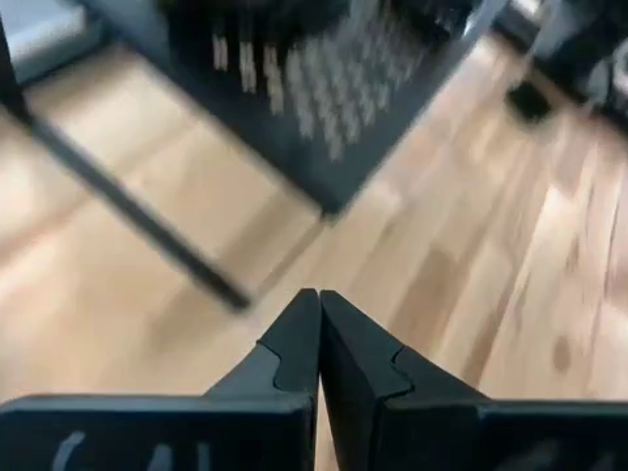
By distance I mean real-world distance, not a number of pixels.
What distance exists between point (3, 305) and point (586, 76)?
731 mm

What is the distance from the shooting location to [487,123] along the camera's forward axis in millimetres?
515

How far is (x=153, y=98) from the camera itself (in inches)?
13.31

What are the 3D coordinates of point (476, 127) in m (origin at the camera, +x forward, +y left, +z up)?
(0.502, -0.187, 0.125)

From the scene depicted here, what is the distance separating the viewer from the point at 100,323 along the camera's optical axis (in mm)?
248

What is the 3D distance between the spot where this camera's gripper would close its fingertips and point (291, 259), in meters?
0.214

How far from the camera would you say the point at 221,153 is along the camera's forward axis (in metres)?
0.341

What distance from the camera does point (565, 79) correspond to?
62.2 cm

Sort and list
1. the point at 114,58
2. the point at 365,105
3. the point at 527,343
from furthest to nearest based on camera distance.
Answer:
the point at 527,343 → the point at 114,58 → the point at 365,105

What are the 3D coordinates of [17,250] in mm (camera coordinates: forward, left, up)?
(247, 182, -9)

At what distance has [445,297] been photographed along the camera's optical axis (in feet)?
1.208

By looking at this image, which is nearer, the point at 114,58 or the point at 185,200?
the point at 185,200

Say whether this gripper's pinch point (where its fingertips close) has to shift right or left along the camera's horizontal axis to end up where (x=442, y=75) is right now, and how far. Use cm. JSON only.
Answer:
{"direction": "right", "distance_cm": 6.6}

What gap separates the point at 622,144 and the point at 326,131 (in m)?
0.624

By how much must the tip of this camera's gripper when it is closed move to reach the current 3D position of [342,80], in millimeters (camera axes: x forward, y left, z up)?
(89, -10, 92)

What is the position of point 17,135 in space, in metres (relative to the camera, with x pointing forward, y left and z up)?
(0.279, 0.206, 0.070)

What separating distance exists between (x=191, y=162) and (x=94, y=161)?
0.070 metres

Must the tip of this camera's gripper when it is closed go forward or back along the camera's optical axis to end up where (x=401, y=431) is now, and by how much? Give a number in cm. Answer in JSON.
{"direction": "back", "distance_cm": 5.5}

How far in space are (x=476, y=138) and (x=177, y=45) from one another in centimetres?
40.5

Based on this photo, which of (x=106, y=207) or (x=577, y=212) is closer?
(x=106, y=207)

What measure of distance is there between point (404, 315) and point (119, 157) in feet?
0.820

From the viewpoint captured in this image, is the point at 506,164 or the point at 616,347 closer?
the point at 616,347

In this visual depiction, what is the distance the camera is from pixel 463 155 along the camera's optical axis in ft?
1.538

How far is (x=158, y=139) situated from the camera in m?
0.323

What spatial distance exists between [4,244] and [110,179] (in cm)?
7.9

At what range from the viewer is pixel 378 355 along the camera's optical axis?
0.233 ft

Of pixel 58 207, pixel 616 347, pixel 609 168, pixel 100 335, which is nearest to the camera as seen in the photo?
pixel 100 335
